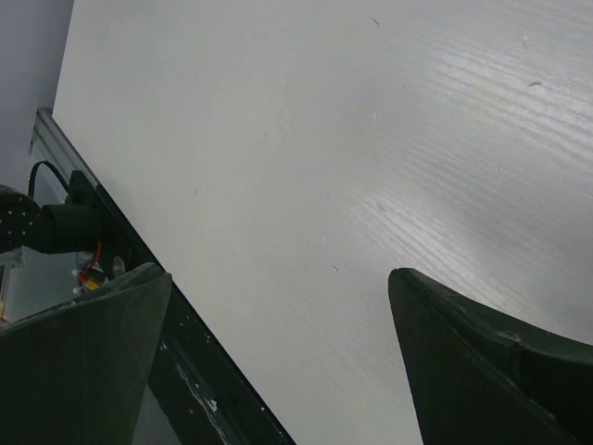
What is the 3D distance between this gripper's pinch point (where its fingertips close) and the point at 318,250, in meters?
0.155

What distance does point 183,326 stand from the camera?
420 millimetres

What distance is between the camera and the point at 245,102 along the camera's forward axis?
0.347 meters

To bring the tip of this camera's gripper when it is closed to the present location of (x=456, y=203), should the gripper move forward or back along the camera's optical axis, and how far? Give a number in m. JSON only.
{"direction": "forward", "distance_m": 0.087}

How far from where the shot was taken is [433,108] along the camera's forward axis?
0.796ft

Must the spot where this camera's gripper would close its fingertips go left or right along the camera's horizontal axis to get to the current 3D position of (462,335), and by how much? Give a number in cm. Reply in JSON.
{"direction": "right", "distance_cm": 4.4}

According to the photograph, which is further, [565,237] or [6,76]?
[6,76]

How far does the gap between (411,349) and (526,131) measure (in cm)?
15.0

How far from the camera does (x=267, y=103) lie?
330mm

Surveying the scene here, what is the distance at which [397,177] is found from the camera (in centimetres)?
25.9

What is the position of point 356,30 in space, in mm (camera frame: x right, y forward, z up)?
(41, 274, 132)

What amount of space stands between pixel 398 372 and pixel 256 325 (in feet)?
0.437

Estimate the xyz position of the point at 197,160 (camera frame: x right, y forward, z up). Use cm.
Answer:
(-9.8, 39.4, 6.1)

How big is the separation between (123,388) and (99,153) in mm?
500

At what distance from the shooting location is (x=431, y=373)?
0.108m

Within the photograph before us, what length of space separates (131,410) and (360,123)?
0.222 meters

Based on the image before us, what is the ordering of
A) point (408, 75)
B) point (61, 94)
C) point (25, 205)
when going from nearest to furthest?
1. point (408, 75)
2. point (25, 205)
3. point (61, 94)

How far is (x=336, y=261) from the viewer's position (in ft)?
0.958

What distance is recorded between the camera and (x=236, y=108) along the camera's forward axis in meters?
0.354

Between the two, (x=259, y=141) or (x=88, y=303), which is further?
(x=259, y=141)

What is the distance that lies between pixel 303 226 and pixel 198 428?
0.828 feet

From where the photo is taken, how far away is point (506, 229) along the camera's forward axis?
0.721ft

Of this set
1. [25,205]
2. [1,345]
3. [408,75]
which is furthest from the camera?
[25,205]

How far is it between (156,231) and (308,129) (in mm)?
235

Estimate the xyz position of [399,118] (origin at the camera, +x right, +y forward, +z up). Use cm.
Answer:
(6.6, 25.6, 6.6)

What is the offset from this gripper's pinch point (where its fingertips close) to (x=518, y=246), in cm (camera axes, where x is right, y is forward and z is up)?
(12.6, 6.7, 0.5)
